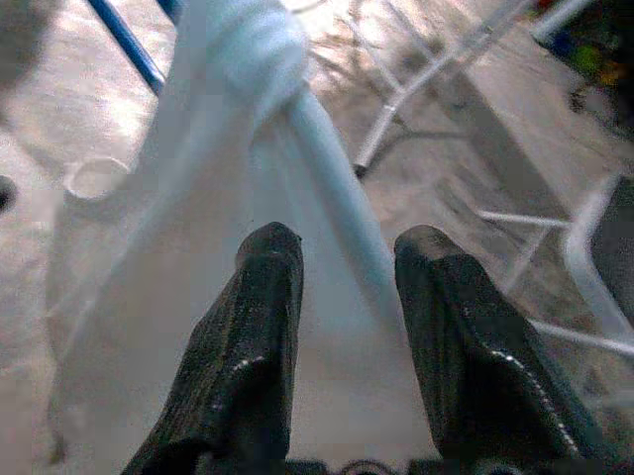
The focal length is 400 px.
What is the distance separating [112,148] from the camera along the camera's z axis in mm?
805

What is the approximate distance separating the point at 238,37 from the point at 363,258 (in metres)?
0.080

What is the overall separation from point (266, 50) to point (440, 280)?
94 mm

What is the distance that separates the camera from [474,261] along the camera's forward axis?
77 mm

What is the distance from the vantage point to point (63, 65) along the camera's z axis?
82.9cm

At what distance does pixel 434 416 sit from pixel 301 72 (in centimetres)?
10.5

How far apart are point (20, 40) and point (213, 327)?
3.390ft

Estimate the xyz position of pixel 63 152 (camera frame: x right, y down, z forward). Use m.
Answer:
(-0.480, -0.150, 0.763)

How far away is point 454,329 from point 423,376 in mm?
19

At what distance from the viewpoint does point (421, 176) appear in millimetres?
1169

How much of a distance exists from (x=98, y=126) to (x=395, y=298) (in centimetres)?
87.6

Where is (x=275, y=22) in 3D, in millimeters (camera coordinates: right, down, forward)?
(-13, -68, 130)

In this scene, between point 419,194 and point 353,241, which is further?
point 419,194

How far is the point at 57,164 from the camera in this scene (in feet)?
2.461

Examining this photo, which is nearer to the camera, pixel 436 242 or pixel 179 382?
pixel 179 382

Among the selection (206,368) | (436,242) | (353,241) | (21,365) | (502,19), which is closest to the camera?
(206,368)

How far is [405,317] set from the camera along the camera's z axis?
0.091 metres

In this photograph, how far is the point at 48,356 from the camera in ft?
2.138

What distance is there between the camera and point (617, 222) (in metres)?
0.818

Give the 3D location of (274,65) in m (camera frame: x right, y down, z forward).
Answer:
(-0.013, -0.053, 0.127)

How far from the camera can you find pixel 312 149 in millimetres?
128

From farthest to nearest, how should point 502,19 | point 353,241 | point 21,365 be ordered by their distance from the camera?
point 502,19
point 21,365
point 353,241

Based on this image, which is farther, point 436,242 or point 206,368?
point 436,242
